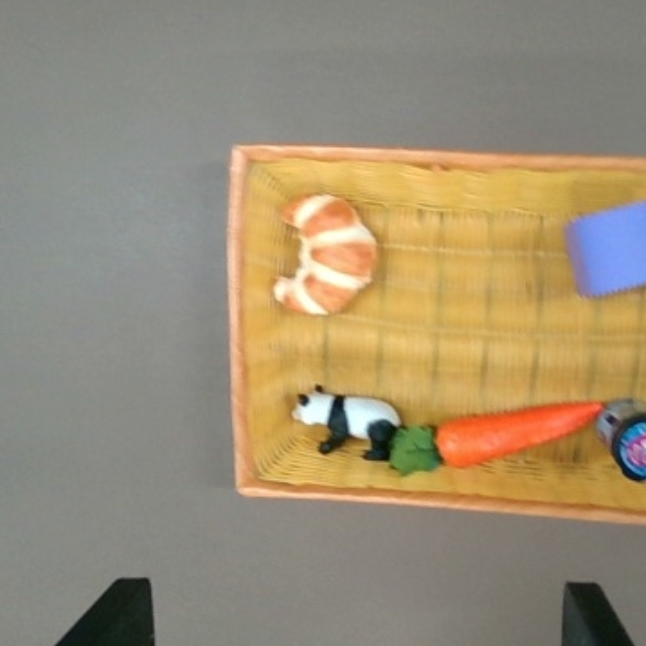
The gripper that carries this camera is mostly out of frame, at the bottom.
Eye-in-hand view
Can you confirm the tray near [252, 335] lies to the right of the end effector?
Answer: No.
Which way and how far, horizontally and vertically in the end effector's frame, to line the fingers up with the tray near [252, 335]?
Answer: Left by 11.4 centimeters and up by 4.6 centimeters.
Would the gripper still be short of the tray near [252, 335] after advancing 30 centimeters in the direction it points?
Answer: Yes.
